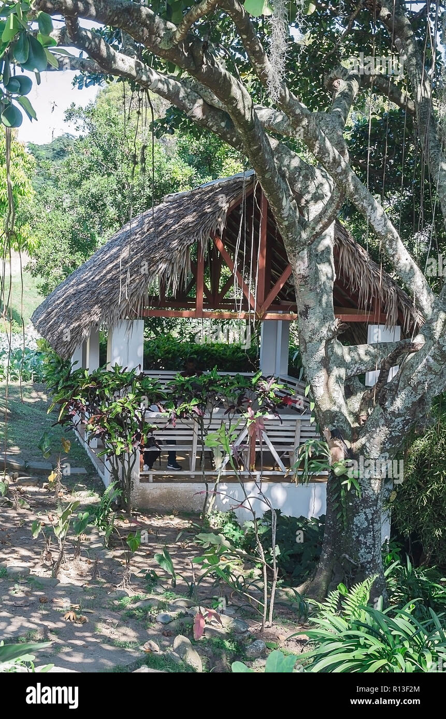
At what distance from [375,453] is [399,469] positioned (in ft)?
2.97

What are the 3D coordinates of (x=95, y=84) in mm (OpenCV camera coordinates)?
(-1446, -3118, 7438)

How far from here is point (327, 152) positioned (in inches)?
179

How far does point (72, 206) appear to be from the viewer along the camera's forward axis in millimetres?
14641

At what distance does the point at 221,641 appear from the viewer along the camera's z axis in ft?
13.9

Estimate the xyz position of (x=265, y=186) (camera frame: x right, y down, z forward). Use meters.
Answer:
(0.29, -1.18, 4.48)

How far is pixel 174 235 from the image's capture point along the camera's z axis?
21.7 ft

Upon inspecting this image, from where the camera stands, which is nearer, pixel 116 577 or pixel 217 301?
pixel 116 577

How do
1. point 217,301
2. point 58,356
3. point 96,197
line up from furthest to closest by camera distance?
point 96,197
point 217,301
point 58,356

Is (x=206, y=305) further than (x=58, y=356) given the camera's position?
Yes

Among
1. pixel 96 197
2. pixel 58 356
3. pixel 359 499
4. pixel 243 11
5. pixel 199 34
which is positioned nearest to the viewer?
pixel 243 11

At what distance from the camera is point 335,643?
11.0 ft

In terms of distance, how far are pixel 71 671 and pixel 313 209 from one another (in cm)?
345

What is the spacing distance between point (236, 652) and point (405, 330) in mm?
4416

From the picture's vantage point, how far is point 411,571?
526 cm

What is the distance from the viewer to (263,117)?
4684mm

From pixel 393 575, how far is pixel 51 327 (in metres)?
4.99

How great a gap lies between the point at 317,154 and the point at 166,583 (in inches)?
136

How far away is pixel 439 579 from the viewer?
5.35m

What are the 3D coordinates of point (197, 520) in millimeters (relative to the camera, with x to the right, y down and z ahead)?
(-269, 1673, 6844)

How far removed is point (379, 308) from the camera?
23.0 feet

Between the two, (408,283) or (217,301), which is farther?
(217,301)

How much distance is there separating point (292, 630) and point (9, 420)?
7778 millimetres
